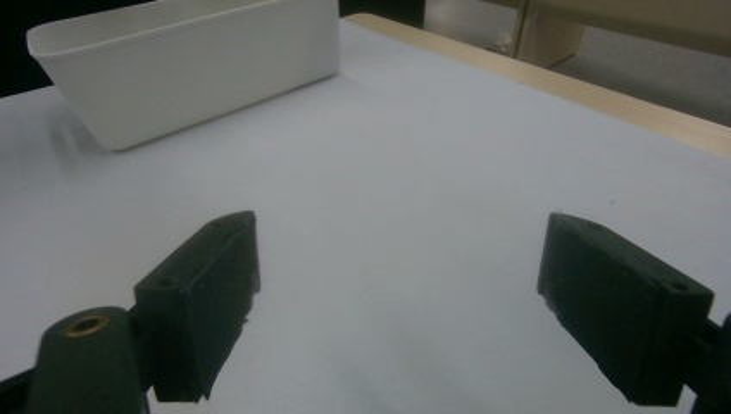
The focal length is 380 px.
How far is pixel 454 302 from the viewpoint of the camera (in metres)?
0.216

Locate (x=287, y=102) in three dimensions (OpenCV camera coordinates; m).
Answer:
(-0.083, -0.111, 0.401)

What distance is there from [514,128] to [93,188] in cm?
37.0

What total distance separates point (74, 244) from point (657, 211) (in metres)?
0.412

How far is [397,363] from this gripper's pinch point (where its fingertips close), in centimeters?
10.9

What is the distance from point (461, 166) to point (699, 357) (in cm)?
25.4

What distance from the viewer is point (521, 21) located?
5.417 ft

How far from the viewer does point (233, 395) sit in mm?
185

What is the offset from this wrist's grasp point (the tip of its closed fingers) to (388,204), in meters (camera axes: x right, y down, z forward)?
(0.009, -0.008, 0.166)

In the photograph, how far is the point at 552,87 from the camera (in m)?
0.441

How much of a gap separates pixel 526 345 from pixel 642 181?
0.584ft

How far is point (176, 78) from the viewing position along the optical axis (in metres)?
0.336

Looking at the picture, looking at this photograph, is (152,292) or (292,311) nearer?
(152,292)

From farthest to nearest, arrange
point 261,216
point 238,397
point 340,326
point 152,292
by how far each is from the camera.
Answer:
point 261,216 > point 340,326 > point 238,397 > point 152,292

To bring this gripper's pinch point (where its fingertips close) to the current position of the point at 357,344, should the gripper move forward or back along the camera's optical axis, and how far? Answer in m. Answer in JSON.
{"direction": "forward", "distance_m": 0.089}

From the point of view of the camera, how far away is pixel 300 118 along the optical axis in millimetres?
376

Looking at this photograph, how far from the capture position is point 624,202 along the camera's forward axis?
0.267 meters

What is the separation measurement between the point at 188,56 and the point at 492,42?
7.488 feet

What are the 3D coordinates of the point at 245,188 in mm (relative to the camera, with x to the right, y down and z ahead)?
(-96, -14, 301)

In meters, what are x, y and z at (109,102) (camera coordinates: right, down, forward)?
(-0.217, -0.088, 0.316)

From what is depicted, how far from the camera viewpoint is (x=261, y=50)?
36.8cm

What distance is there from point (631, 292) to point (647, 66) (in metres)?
2.461

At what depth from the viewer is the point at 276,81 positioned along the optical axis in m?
0.396

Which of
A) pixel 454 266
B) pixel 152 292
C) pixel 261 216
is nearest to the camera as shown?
pixel 152 292

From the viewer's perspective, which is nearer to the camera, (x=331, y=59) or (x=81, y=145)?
(x=81, y=145)

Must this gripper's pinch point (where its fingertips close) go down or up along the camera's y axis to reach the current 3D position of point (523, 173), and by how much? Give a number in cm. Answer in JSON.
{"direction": "up", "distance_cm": 3.3}
